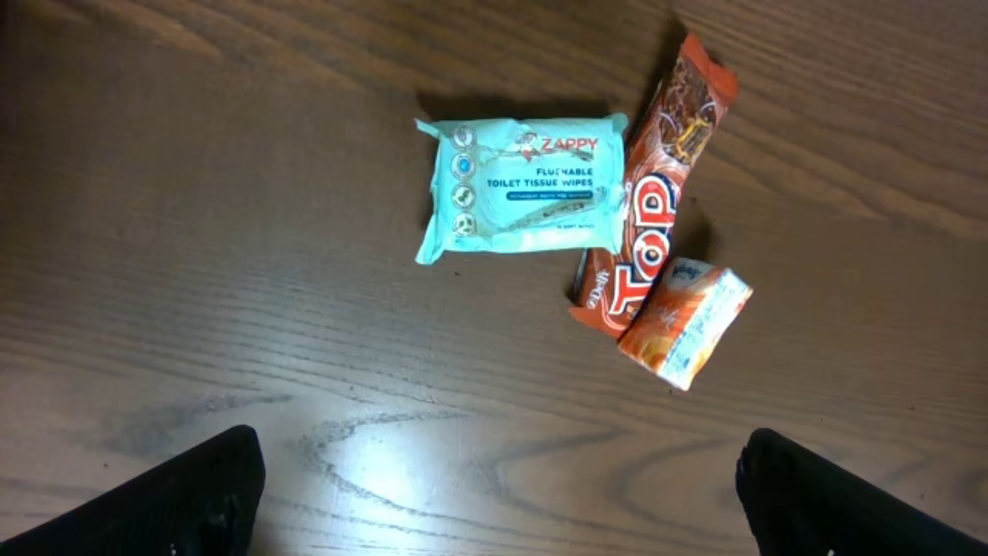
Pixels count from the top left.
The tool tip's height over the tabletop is 0.214 metres.
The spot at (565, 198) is 0.030 metres above the tabletop.
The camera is 0.300 metres above the tabletop.
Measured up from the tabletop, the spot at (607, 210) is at 0.029 metres.
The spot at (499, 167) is 0.030 metres above the tabletop.
